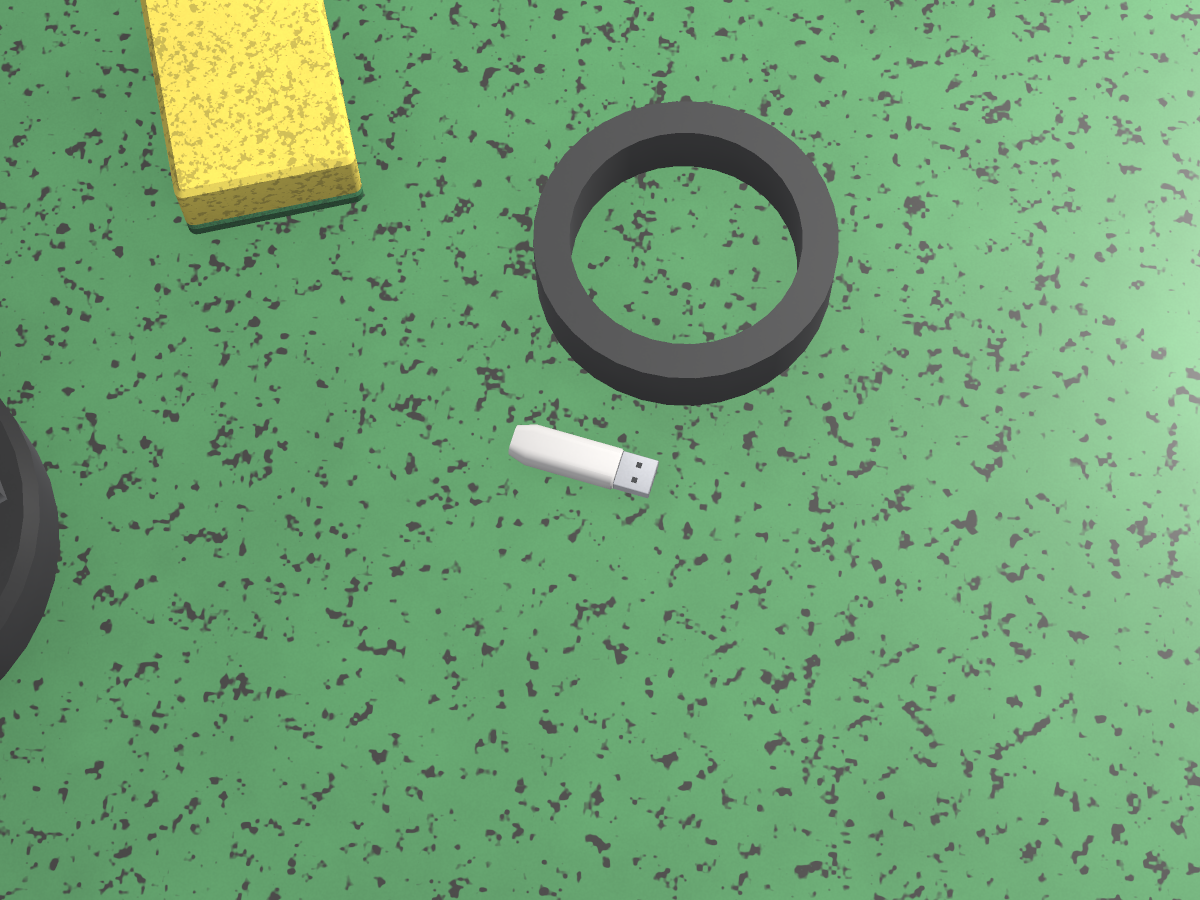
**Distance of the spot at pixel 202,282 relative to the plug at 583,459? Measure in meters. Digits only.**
0.144

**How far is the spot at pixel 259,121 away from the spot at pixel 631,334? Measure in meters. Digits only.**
0.143

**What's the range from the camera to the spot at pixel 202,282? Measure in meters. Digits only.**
0.780

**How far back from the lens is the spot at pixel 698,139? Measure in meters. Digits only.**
0.775

